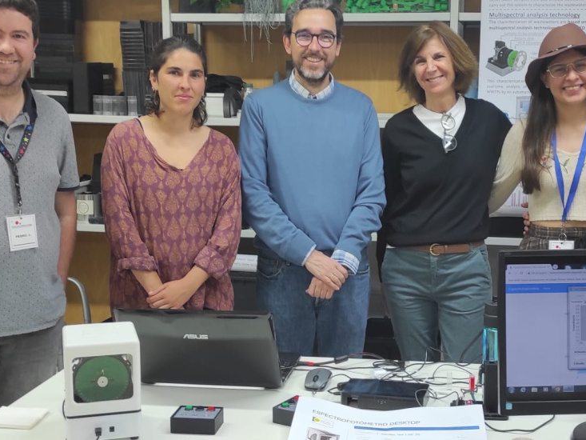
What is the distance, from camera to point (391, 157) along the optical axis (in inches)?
101

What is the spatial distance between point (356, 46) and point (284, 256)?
1678 millimetres

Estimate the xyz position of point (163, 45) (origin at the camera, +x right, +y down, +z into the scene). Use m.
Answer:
(-0.43, -0.58, 2.33)

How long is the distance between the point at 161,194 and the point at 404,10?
1628 millimetres

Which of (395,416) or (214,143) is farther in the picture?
(214,143)

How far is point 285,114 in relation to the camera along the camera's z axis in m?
2.48

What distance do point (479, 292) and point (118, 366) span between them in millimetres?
1419

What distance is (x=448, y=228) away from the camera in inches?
94.6

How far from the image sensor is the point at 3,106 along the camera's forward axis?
2094mm

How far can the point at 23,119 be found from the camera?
82.9 inches

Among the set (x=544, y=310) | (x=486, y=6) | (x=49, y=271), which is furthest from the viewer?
(x=486, y=6)

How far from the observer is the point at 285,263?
2.46 m

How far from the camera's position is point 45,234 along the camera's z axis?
84.1 inches

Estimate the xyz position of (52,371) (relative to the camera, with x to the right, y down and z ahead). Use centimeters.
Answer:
(-75, 47, 221)

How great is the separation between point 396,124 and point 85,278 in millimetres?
2370

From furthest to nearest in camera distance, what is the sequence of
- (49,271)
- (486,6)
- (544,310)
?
(486,6) → (49,271) → (544,310)

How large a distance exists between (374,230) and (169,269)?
0.72 meters

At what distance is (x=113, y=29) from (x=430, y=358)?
98.1 inches

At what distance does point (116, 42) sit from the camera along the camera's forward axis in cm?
384

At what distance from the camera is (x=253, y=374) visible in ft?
5.68

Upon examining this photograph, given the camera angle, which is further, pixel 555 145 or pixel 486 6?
pixel 486 6

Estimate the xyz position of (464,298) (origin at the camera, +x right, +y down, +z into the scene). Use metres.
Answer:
(0.61, 0.28, 2.44)

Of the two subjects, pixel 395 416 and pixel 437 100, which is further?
pixel 437 100
